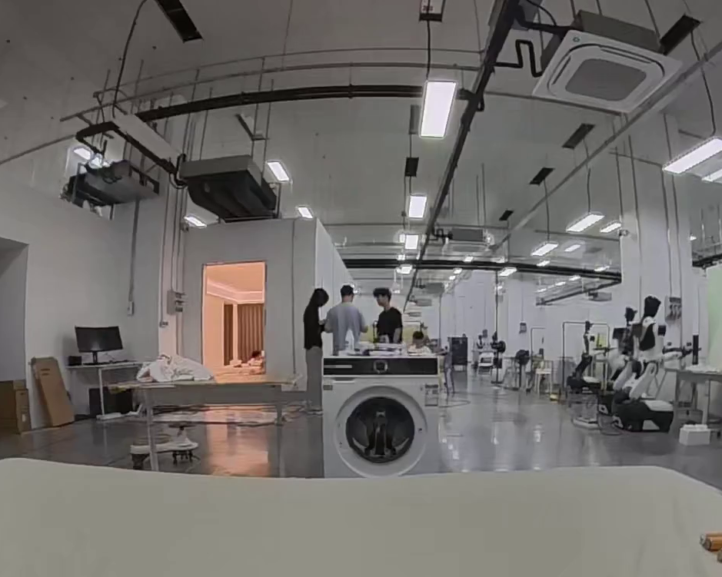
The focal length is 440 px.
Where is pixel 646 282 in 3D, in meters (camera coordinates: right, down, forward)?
(4.572, -0.343, 6.167)

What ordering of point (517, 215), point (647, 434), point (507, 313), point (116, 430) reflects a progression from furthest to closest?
1. point (517, 215)
2. point (507, 313)
3. point (116, 430)
4. point (647, 434)

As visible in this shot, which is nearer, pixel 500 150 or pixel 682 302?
pixel 682 302

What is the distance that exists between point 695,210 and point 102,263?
11.727 metres

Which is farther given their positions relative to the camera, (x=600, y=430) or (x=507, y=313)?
(x=507, y=313)

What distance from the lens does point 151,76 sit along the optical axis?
5.974 metres

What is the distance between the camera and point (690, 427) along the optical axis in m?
3.322

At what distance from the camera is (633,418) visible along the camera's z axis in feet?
13.204

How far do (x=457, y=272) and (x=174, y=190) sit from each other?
5.327 meters

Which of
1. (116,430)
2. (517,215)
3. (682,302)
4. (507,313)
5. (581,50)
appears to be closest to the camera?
(581,50)

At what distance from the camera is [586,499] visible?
2.432 ft

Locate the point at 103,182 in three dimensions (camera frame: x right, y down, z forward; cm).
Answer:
(-375.7, -176.0, 579.2)

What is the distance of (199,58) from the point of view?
234.35 inches

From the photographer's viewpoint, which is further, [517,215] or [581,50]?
[517,215]

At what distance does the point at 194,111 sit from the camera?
189.55 inches

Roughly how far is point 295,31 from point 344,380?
17.898 feet

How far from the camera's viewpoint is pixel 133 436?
168.59 inches

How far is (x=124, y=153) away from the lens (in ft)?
20.383

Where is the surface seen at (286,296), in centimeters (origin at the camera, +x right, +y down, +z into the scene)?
(-122.7, 11.2, 721.9)

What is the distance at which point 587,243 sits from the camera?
8.320m

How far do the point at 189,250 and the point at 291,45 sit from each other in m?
3.754

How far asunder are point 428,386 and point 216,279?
253.69 inches

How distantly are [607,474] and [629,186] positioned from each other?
7.349 m
